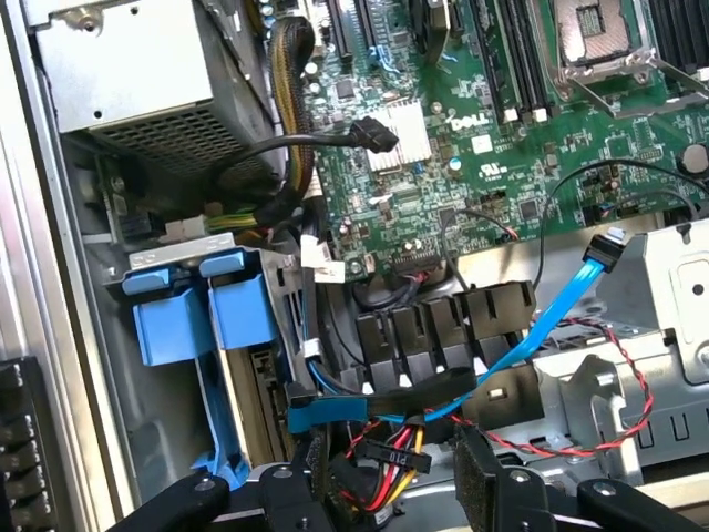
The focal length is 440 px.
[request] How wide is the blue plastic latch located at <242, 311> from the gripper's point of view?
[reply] 2.3 cm.
